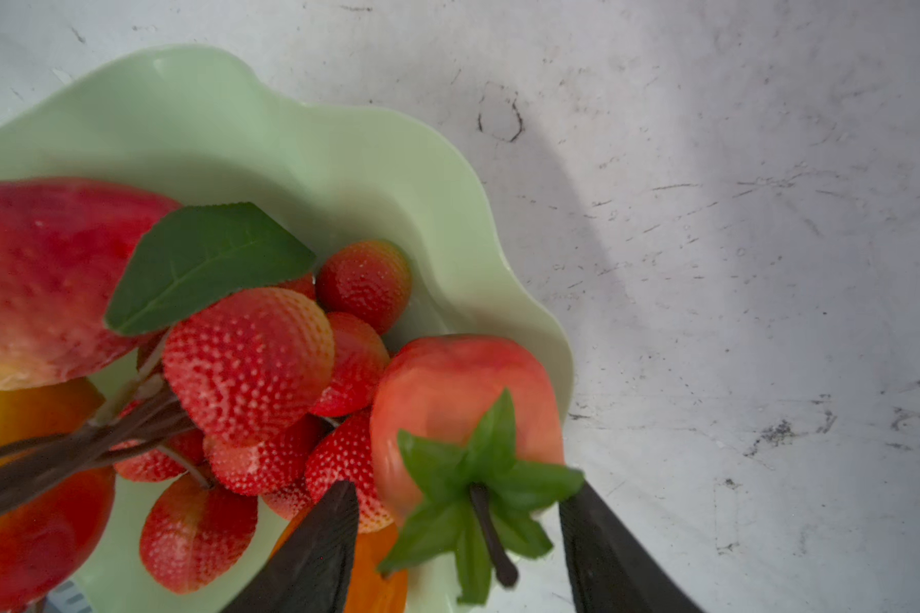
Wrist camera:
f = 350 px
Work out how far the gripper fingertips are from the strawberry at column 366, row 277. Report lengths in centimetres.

My estimate: 8.2 cm.

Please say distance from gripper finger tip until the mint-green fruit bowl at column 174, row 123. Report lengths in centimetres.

Estimated at 13.5 cm.

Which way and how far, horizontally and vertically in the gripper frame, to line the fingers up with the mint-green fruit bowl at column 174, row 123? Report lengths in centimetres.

Go 8.6 cm to the left and 8.5 cm up.

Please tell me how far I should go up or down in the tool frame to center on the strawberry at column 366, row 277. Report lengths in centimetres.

The up/down offset of the strawberry at column 366, row 277 from the tool axis, in the gripper's own frame, is 3.2 cm up.

